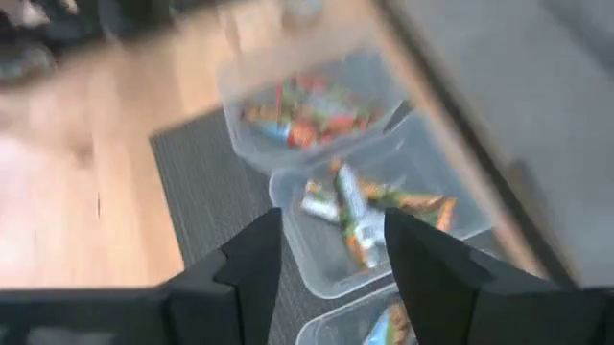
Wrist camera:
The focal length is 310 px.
Distance from the fingertips to the tan-gold bars at x=369, y=207: 25.0 cm.
